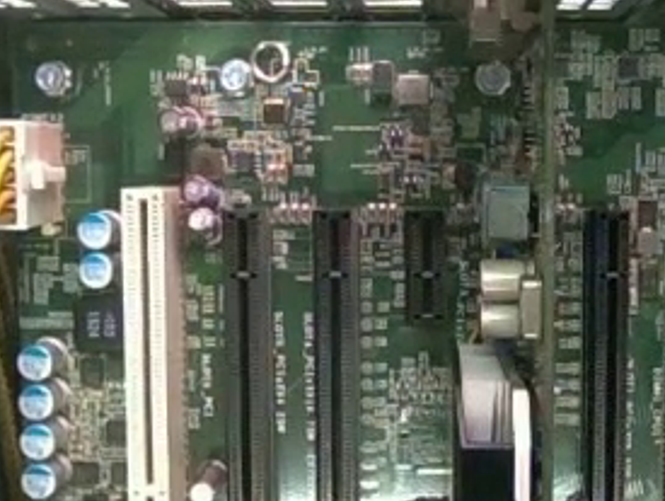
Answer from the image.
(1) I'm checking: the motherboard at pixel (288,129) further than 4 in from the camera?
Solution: yes
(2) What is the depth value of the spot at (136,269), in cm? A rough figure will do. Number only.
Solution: 22
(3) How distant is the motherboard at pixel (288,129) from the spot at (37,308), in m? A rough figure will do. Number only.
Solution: 0.07
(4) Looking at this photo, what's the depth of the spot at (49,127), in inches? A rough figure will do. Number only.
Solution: 9
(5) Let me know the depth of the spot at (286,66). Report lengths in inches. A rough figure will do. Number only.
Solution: 9
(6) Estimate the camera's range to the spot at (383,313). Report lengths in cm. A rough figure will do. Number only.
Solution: 22
